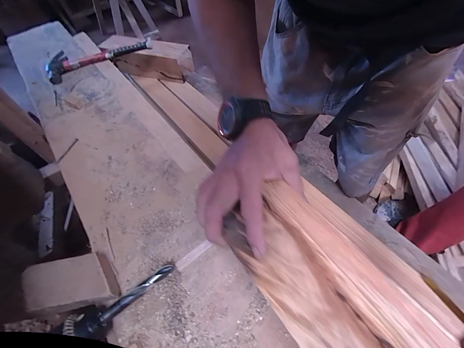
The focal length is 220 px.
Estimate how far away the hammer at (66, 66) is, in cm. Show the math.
Opposite edges: (47, 77), (150, 38)
True span across the line of sight ≈ 36.6 cm
Span in the image = √((150 - 47)² + (77 - 38)²) = 110 px
Distance from the camera = focal length · true span / span in the image = 220 · 36.6 / 110 = 73.2 cm
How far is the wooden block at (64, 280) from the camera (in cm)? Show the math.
Opposite edges: (24, 295), (115, 275)
True span across the line of sight ≈ 14.4 cm
Span in the image = √((115 - 24)² + (295 - 275)²) = 93 px
Distance from the camera = focal length · true span / span in the image = 220 · 14.4 / 93 = 34.1 cm
